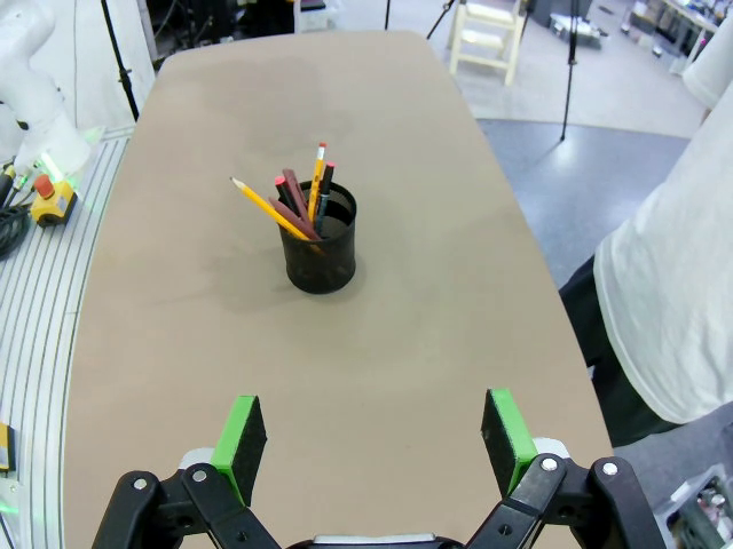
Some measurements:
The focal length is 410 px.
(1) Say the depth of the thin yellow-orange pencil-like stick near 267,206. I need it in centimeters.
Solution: 38.0 cm
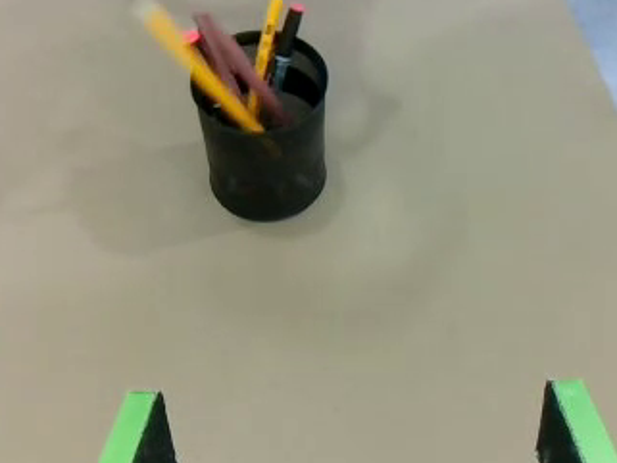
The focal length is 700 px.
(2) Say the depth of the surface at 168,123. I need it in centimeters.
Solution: 51.6 cm
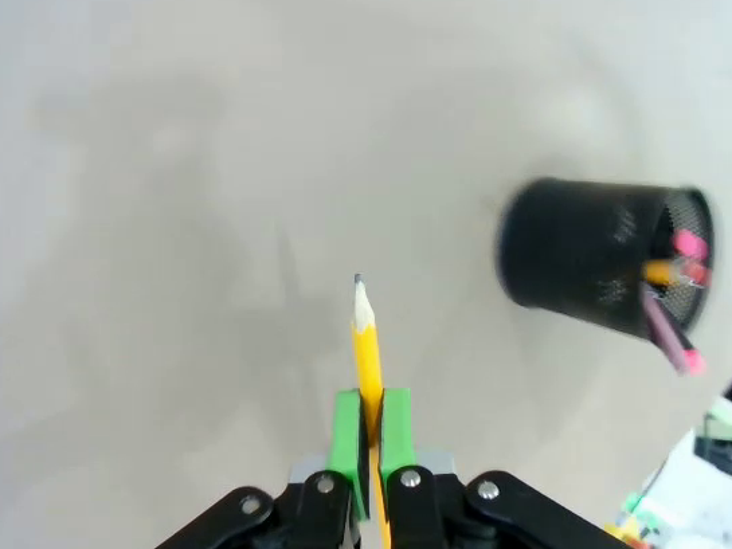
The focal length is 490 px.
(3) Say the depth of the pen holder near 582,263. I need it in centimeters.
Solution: 21.8 cm
